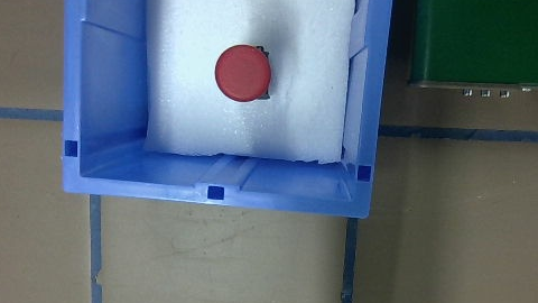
1. Is a small rightward camera yaw a good way to centre the blue bin located at (107,162)?
1: no 2: yes
1
2. The blue bin located at (107,162) would end up on which side, left or right, if the picture were turned through 360°?
1: right 2: left
2
